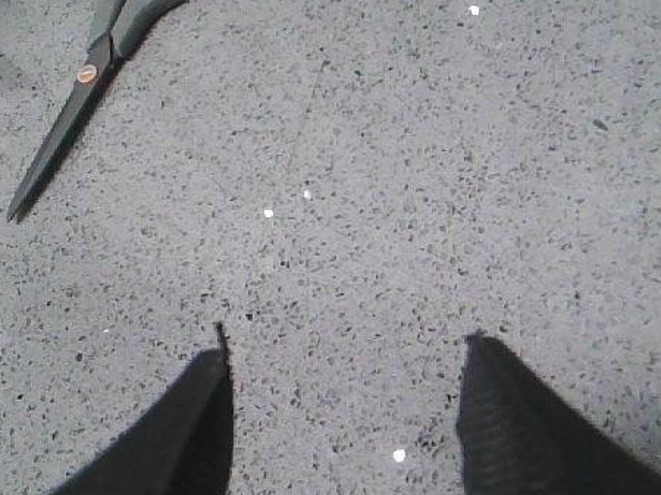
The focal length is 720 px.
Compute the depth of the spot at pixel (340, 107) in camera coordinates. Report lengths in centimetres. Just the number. 31.4
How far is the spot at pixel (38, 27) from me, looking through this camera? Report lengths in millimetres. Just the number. 402
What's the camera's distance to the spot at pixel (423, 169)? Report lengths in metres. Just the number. 0.288
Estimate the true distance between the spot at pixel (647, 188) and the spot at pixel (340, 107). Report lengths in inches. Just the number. 5.1
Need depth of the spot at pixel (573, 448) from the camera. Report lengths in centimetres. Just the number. 8.1
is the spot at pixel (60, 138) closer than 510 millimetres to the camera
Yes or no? yes
